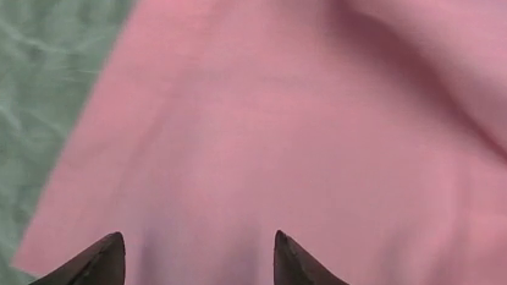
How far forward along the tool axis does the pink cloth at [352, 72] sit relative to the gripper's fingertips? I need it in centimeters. 5 cm
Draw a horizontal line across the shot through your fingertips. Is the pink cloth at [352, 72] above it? Yes
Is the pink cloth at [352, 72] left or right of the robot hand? Right
